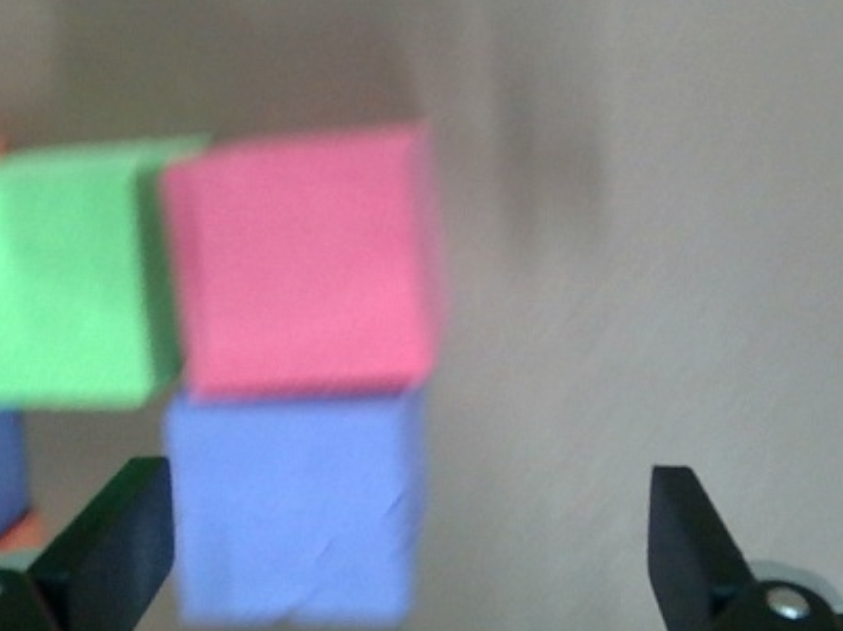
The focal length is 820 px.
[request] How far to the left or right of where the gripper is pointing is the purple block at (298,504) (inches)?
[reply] 1.2 in left
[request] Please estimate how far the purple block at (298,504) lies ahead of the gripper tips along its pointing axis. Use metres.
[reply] 0.029 m
